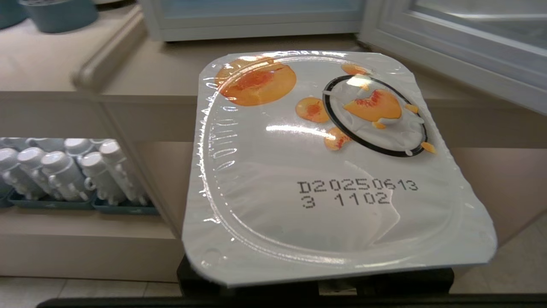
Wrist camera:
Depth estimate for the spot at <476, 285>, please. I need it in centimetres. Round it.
~107 centimetres
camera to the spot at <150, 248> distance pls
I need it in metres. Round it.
~0.84 metres
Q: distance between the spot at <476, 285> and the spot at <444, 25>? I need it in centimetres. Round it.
~112 centimetres
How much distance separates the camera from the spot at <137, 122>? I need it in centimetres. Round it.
~44 centimetres
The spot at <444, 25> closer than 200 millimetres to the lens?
no
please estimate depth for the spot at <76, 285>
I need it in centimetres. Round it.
~109 centimetres
